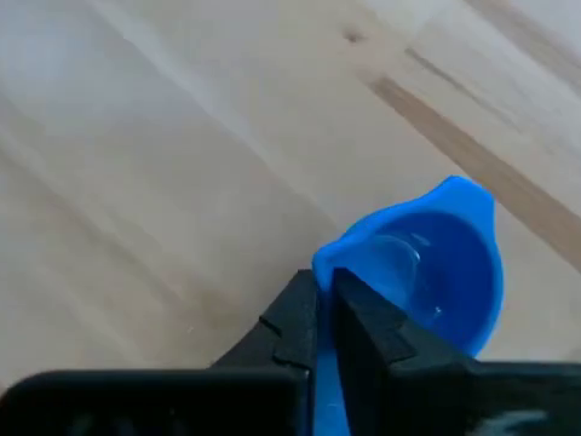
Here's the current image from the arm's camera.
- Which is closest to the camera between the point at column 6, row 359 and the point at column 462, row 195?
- the point at column 462, row 195
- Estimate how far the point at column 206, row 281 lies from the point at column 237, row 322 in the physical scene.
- 1.9 cm
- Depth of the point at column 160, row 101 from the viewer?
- 14.3 cm
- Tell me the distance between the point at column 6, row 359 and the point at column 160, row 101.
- 11.7 cm
